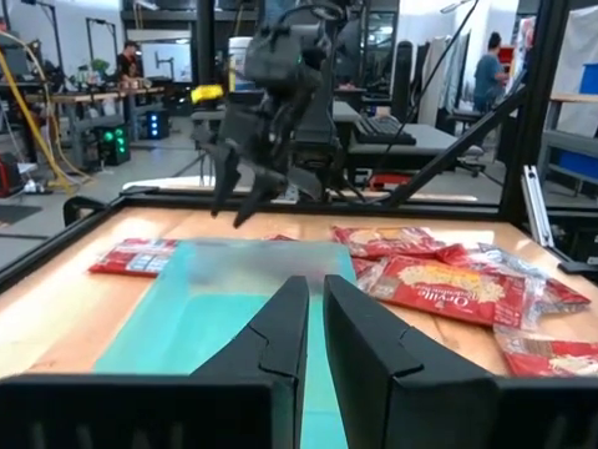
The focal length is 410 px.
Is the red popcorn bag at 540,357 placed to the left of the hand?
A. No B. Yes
A.
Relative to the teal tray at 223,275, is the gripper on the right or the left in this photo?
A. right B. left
A.
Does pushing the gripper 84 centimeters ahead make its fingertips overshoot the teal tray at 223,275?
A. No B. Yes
B.
